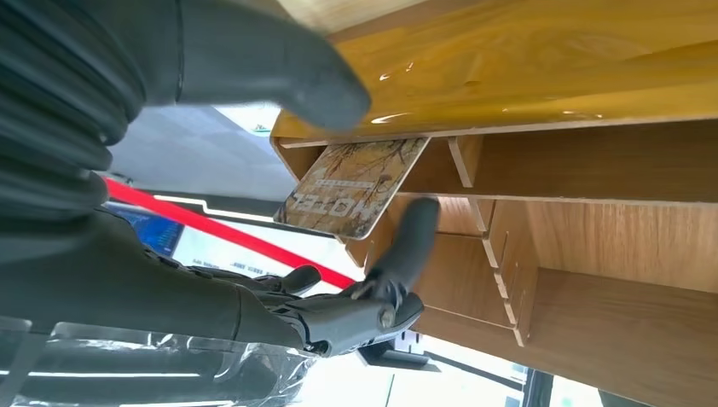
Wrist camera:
Query: Along the camera's optical axis, how much farther is the surface at x=576, y=344 than the surface at x=550, y=117?
Result: 97 mm
Query: Along the camera's optical axis, how much farther is the surface at x=309, y=238 than the surface at x=682, y=347?
Result: 3526 mm
Query: what is distance of the surface at x=508, y=119 to the camera
Result: 115 mm
